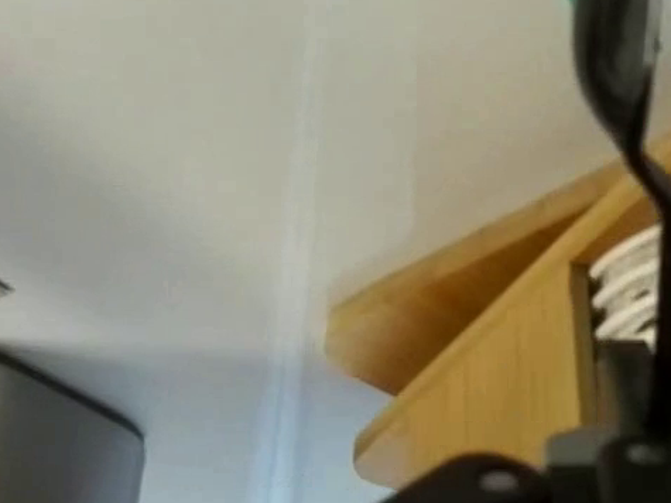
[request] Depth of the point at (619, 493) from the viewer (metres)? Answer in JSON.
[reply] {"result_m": 0.114}
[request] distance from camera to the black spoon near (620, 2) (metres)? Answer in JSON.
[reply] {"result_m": 0.134}
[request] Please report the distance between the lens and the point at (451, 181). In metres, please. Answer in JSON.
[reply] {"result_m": 0.296}
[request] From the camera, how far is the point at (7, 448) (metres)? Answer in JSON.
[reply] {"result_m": 0.383}
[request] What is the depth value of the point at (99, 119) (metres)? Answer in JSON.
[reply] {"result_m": 0.283}
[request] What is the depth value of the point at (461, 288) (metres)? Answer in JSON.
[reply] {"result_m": 0.325}
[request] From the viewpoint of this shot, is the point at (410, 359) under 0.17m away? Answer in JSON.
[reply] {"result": false}
